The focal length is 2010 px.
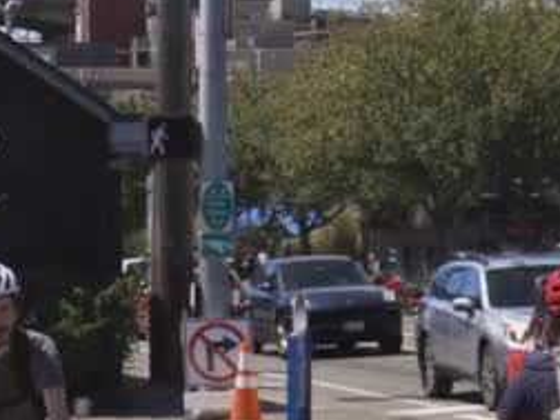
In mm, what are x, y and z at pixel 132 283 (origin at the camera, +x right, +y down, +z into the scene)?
(-1753, 871, 23787)

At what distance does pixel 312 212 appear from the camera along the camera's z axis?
66459 millimetres

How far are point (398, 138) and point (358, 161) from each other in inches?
87.8

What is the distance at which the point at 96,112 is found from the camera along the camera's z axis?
81.6ft

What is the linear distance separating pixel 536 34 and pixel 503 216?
482 cm

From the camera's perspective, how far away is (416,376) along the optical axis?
28.4 m

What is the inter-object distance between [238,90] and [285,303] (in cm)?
3738

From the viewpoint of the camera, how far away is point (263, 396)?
2523 cm

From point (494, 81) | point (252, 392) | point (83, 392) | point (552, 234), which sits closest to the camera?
point (252, 392)

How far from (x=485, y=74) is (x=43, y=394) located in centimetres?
4499

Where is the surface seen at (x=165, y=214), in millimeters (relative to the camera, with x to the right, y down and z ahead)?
(-1359, 52, 23838)

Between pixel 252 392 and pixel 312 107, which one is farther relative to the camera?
pixel 312 107

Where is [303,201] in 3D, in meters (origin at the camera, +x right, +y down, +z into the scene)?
(0.70, -0.27, 60.43)

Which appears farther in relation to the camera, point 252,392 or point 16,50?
point 16,50

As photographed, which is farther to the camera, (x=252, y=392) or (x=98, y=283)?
(x=98, y=283)

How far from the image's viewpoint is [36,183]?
2466 centimetres

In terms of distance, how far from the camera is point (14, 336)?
287 inches

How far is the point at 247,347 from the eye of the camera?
18.5m

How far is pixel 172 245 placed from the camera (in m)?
23.8

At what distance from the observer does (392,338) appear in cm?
3373

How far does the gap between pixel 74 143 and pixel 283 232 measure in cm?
4303

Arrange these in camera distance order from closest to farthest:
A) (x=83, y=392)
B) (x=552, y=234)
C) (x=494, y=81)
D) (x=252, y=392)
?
(x=252, y=392), (x=83, y=392), (x=494, y=81), (x=552, y=234)

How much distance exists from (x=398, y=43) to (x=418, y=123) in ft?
7.36
